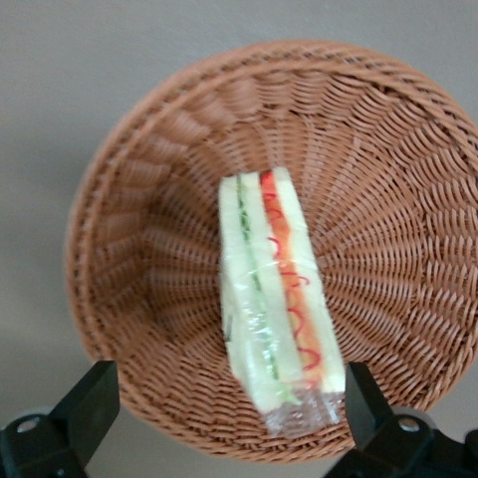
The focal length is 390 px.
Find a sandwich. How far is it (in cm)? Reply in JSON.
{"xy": [276, 300], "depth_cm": 20.9}
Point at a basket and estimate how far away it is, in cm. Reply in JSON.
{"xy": [420, 199], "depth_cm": 28.8}
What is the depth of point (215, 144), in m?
0.267
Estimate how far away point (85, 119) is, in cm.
26.7
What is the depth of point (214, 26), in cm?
25.7
